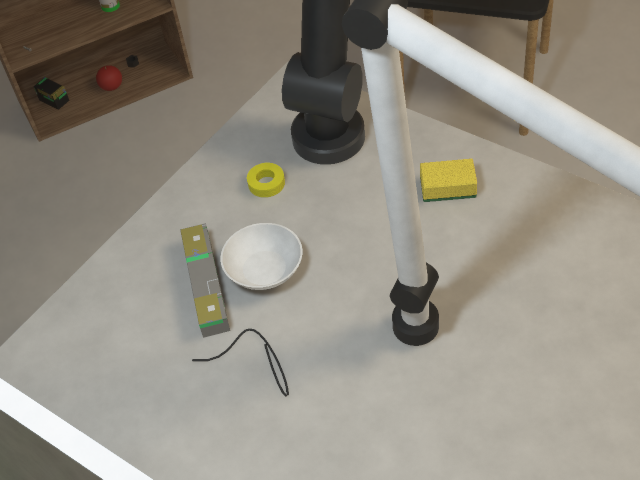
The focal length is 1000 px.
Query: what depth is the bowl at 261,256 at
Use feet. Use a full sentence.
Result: Along the camera's viewing axis, the bowl at 261,256 is 5.3 ft out.
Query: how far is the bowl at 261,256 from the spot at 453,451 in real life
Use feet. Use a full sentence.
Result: The distance from the spot at 453,451 to the bowl at 261,256 is 1.5 ft.
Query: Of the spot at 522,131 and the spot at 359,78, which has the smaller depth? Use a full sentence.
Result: Of the two, the spot at 522,131 and the spot at 359,78, the one nearest the camera is the spot at 359,78.
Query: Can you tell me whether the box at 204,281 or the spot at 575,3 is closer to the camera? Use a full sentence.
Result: Depth-wise, of the box at 204,281 and the spot at 575,3, the nearer is the box at 204,281.
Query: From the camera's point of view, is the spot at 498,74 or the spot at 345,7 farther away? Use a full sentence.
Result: Between the spot at 498,74 and the spot at 345,7, the one that lies farther from the camera is the spot at 345,7.
